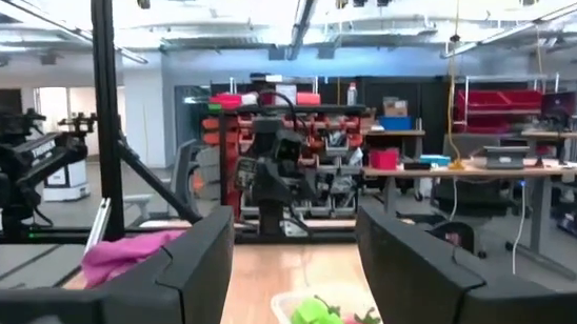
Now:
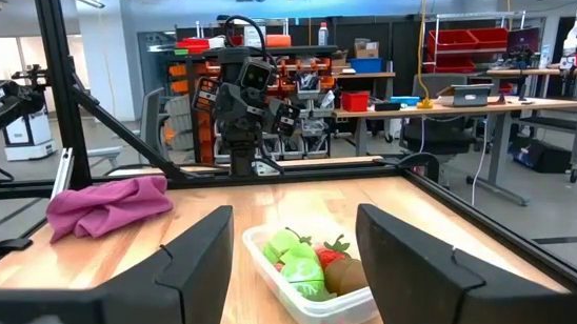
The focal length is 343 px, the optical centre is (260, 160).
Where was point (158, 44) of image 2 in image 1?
[193, 96]
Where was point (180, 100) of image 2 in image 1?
[211, 151]
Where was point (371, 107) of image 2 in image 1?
[400, 166]
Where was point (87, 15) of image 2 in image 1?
[131, 69]
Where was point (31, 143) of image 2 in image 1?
[67, 185]
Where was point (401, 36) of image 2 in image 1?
[430, 95]
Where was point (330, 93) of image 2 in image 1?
[358, 150]
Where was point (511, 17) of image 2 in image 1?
[544, 79]
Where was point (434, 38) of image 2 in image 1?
[464, 98]
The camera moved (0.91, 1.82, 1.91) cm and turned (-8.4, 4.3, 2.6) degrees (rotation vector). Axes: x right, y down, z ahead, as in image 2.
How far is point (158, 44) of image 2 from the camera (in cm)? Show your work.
Match in image 1: (193, 96)
Lens distortion: small
With the camera's turn undone = (193, 96) rotated by (8.4, -4.3, -2.6) degrees = (158, 44)
Shift in x = 158 − 158 = 0 px, too small to triangulate
Estimated depth ≈ 518.1 cm
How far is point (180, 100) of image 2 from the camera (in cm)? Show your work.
Match in image 1: (211, 151)
Lens distortion: small
With the camera's turn undone = (211, 151) rotated by (8.4, -4.3, -2.6) degrees = (182, 103)
Shift in y = 103 − 100 = 3 px, too small to triangulate
Estimated depth ≈ 277.3 cm
